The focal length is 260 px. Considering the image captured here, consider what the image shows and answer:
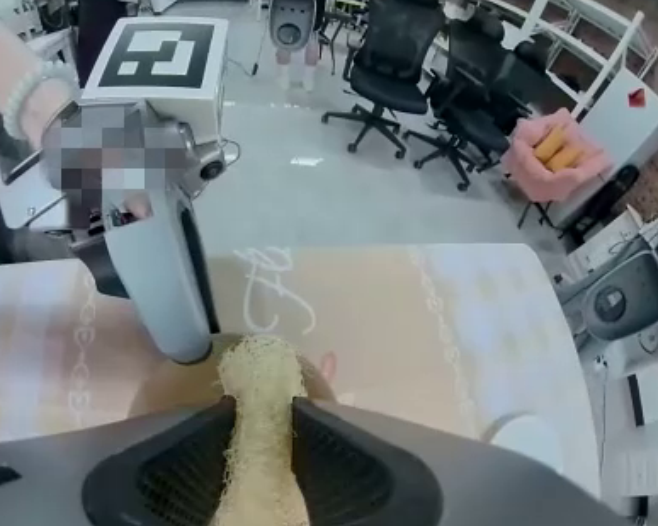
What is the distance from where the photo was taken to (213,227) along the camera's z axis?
3.902 ft

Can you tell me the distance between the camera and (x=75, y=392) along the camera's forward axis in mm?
119

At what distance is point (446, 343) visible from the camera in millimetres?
243

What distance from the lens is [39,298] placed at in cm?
13.6

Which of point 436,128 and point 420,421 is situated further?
point 436,128

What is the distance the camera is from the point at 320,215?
143.5 centimetres

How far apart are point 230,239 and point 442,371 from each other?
1144 millimetres

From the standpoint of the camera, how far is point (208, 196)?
4.201 feet

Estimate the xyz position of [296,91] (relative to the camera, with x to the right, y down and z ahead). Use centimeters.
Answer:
(-23.6, -161.5, 216.7)

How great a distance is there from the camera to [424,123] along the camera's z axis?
7.855ft

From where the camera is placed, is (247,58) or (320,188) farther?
(247,58)

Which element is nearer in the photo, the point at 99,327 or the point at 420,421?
the point at 99,327

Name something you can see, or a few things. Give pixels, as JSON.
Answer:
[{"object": "pale mesh scrubber", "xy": [262, 363]}]

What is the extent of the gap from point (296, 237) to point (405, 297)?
1093mm

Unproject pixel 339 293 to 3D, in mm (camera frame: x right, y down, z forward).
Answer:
(10, 28, 234)

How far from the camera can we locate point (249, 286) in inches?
8.27

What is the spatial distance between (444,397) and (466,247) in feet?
0.612

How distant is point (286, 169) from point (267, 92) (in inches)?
43.11
